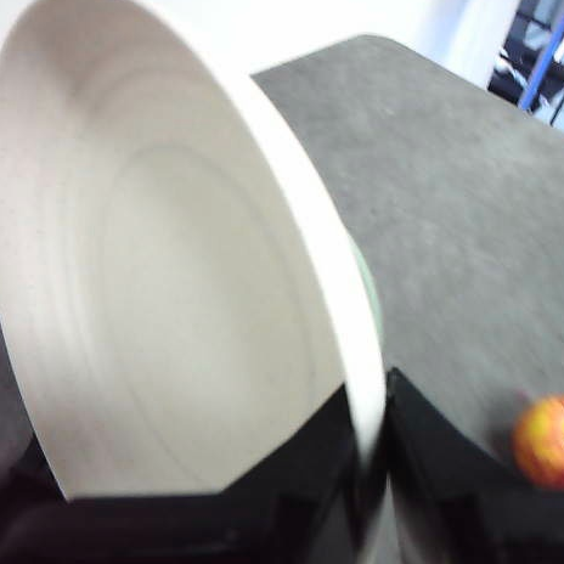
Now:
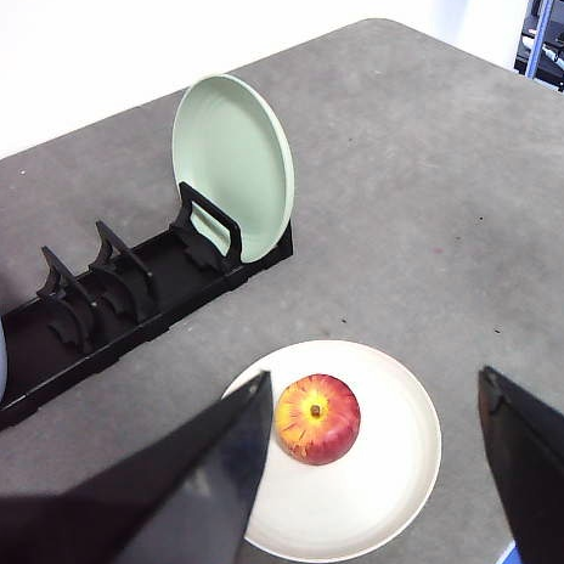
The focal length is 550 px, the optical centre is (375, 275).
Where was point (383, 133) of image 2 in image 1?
[414, 202]
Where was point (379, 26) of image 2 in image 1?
[379, 46]
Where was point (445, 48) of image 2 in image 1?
[460, 83]
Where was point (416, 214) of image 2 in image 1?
[481, 333]
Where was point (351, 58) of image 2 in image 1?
[353, 90]
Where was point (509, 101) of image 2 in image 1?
[550, 163]
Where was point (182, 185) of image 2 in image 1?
hidden
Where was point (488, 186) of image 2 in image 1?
[558, 288]
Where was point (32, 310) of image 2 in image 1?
out of view
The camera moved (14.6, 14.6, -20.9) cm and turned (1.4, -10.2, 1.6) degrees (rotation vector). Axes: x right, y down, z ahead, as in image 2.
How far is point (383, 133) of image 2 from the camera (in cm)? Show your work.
In image 1: (414, 202)
Lens distortion: small
Without the rotation = (414, 202) rotated by (-1.4, 10.2, -1.6) degrees = (513, 211)
Parallax in x = 513 - 383 = 130 px
Pixels from centre = 513 - 375 = 138 px
Depth = (focal length * move right - pixels from centre * move ahead) / parallax = (550 * 14.6 - 138 * (-20.9)) / 130 = (8030 - (-2884.2)) / 130 = 10914.2 / 130 = 84.0 cm
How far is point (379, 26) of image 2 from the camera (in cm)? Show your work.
In image 1: (379, 46)
Lens distortion: small
Without the rotation = (379, 46) rotated by (-1.4, 10.2, -1.6) degrees = (471, 57)
Parallax in x = 471 - 379 = 92 px
Pixels from centre = 471 - 375 = 96 px
Depth = (focal length * move right - pixels from centre * move ahead) / parallax = (550 * 14.6 - 96 * (-20.9)) / 92 = (8030 - (-2006.4)) / 92 = 10036.4 / 92 = 109.1 cm
